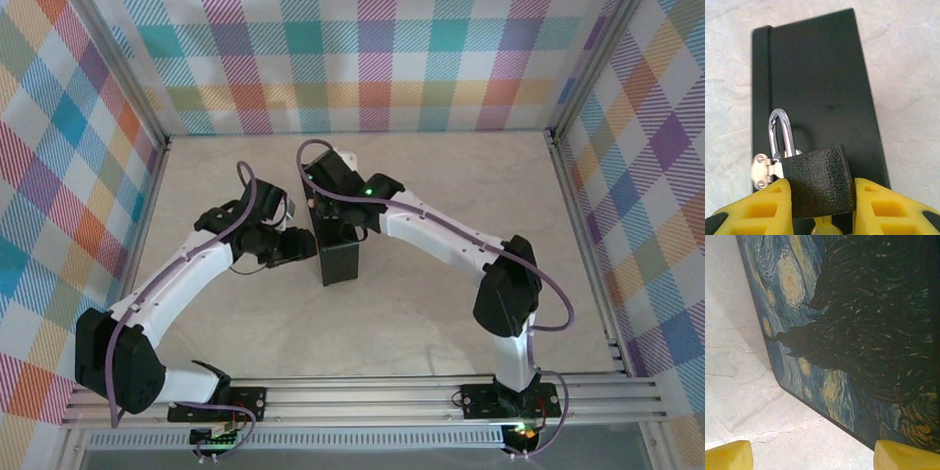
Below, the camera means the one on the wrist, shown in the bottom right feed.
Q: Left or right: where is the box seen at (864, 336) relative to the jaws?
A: right
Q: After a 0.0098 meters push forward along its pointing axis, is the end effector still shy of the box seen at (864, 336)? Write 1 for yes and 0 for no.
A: 1
